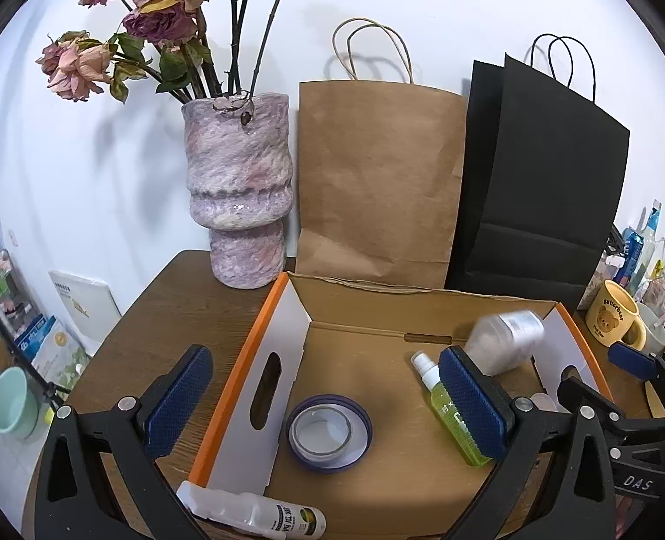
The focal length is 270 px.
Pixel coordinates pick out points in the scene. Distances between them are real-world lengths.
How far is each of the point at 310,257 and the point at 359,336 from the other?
0.130 meters

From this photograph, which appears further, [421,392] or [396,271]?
[396,271]

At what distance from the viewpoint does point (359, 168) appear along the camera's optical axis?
29.2 cm

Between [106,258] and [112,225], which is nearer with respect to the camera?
[112,225]

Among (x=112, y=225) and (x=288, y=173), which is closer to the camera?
(x=288, y=173)

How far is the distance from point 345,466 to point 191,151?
0.318 meters

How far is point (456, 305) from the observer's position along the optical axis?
0.253 metres

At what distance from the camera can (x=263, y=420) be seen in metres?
0.168

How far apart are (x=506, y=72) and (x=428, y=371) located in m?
0.309

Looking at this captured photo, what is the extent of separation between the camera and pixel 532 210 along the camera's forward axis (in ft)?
0.797

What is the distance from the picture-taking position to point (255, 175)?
25.1cm

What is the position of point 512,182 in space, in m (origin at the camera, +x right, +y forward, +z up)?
(0.196, 0.232, 0.094)

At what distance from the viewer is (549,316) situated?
0.792 ft

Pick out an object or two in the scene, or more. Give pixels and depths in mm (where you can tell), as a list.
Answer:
- white tube [257,514]
- frosted white bottle [505,340]: 204 mm
- green spray bottle [440,405]: 191 mm
- open cardboard box [275,384]: 197 mm
- purple tape roll [329,434]: 166 mm
- black paper bag [544,188]: 227 mm

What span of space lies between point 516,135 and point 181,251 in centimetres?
54.3

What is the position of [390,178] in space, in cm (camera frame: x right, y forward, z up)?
(6.6, 28.9, 10.4)

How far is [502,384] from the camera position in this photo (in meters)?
0.225

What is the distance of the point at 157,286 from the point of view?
32.7 cm
